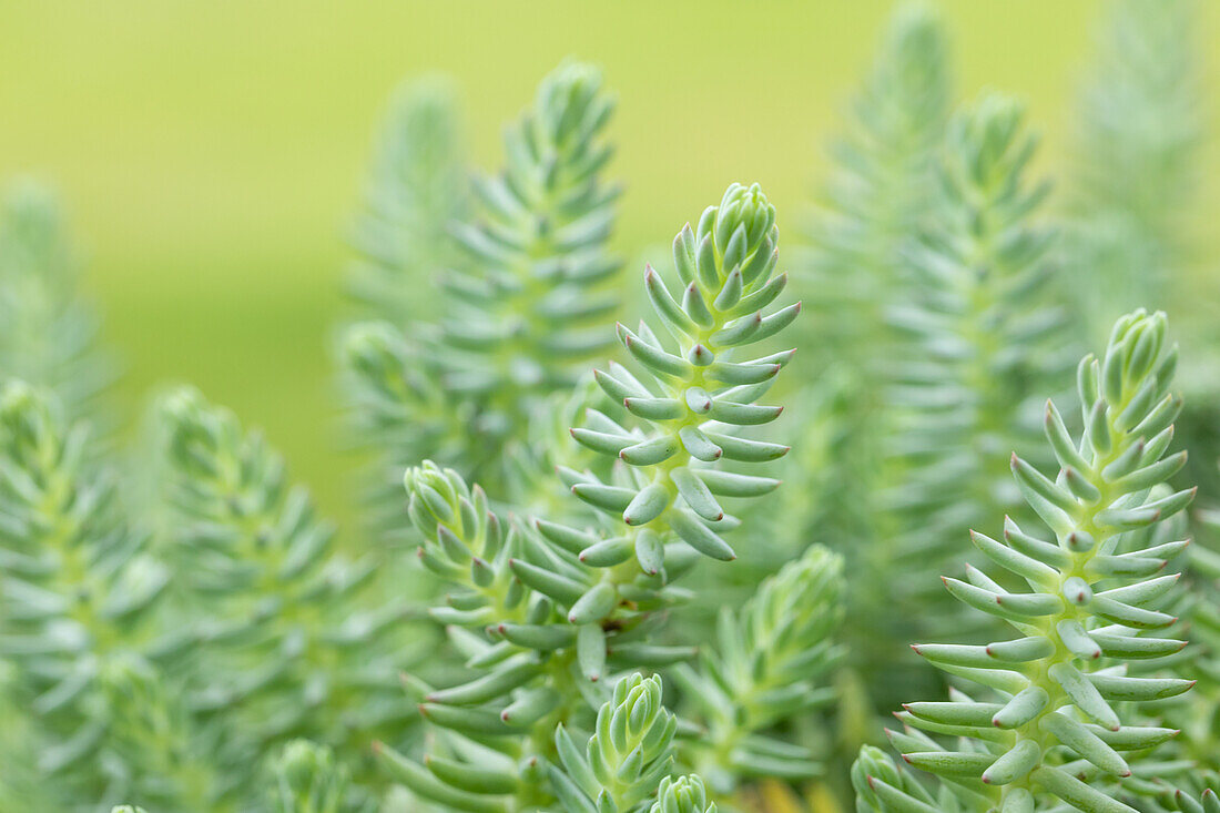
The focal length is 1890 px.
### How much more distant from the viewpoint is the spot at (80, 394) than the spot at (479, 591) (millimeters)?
The additional distance from the camera to the spot at (80, 394), beyond the spot at (479, 591), is 121 mm.

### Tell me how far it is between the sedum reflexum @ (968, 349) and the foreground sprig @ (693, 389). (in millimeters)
From the sedum reflexum @ (968, 349) to the foreground sprig @ (693, 389) it is 83 mm.

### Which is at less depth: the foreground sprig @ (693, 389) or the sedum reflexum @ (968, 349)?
The nearer to the camera, of the foreground sprig @ (693, 389) and the sedum reflexum @ (968, 349), is the foreground sprig.

